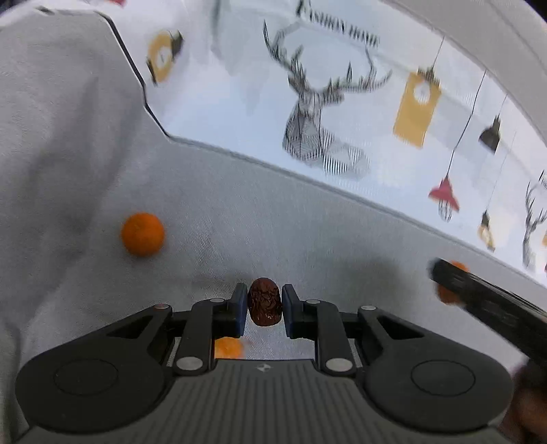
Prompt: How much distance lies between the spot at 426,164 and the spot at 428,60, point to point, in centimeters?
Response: ~16.8 cm

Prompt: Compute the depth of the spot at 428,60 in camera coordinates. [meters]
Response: ~0.260 m

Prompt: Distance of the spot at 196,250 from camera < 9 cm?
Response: No

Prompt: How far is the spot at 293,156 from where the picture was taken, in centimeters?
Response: ~30.0 cm

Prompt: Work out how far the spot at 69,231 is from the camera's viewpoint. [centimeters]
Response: ~16.9 cm

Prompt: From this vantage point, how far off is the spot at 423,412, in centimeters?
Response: ~3.7 cm

